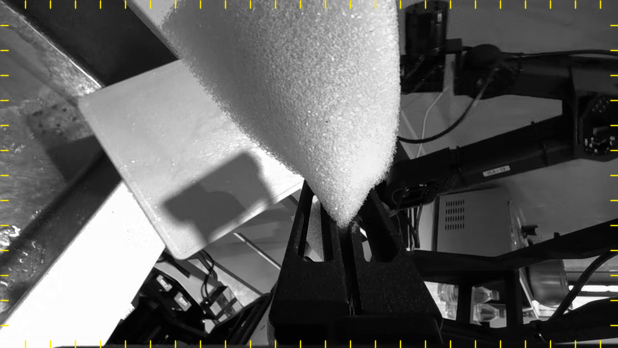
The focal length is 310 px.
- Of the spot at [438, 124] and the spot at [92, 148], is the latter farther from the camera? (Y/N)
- N
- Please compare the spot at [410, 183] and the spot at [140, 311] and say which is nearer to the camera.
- Depth-wise, of the spot at [410, 183] and the spot at [140, 311], the nearer is the spot at [410, 183].
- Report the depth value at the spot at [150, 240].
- The camera depth at the spot at [150, 240] is 16.8in.
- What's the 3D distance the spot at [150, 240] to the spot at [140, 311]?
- The Euclidean distance from the spot at [150, 240] to the spot at [140, 311] measures 28.1in.
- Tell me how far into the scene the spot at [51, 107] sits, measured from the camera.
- In this image, the depth of the spot at [51, 107] is roughly 21.4in.
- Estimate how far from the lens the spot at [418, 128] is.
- Along the camera's viewing axis, the spot at [418, 128] is 46.8in out.
